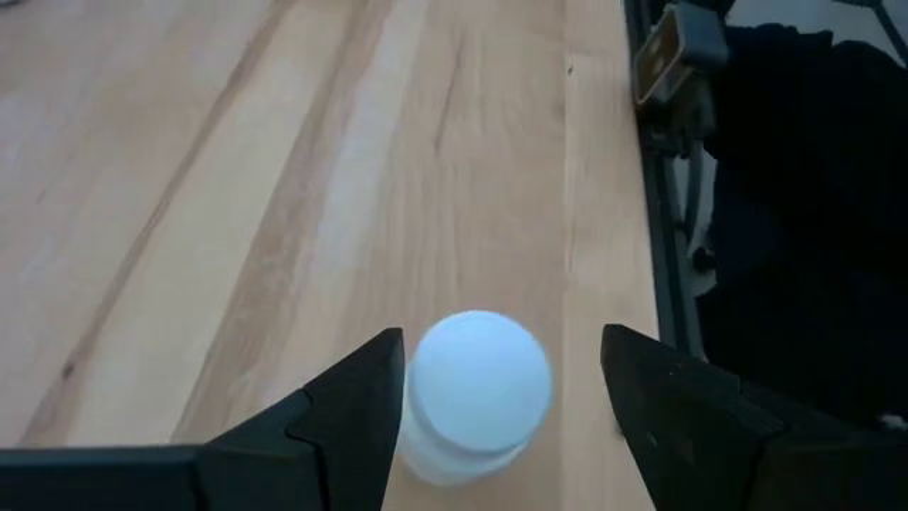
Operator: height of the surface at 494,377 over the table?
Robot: 6 cm.
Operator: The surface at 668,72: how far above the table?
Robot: 4 cm.
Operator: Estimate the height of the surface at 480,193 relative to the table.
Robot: 0 cm.
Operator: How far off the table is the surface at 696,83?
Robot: 4 cm.
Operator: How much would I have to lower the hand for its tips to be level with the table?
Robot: 8 cm.
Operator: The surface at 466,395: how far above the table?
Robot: 6 cm.
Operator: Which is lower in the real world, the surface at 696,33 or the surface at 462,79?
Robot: The surface at 462,79.
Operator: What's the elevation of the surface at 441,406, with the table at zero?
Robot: 6 cm.
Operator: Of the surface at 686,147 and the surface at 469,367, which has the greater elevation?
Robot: The surface at 469,367.
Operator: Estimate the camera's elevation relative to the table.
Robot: 18 cm.
